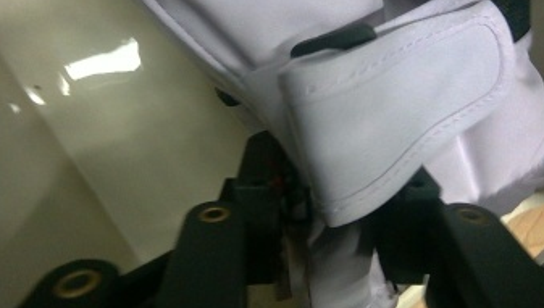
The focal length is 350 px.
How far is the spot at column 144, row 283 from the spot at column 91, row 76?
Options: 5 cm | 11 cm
11 cm
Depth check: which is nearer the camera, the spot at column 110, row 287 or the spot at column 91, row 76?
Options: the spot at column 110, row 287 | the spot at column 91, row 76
the spot at column 110, row 287
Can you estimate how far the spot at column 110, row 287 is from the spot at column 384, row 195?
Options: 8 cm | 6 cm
6 cm
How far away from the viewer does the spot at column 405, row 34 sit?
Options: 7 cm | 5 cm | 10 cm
7 cm
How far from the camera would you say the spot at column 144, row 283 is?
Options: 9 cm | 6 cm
6 cm
